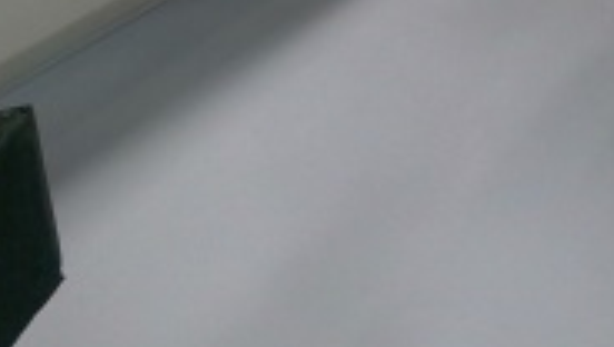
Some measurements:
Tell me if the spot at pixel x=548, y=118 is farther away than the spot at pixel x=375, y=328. Yes.
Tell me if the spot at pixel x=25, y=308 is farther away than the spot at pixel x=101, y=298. No.
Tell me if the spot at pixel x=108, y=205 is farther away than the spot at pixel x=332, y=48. No.
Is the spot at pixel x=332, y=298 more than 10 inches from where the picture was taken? No.
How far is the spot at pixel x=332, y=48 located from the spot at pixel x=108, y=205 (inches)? 4.1
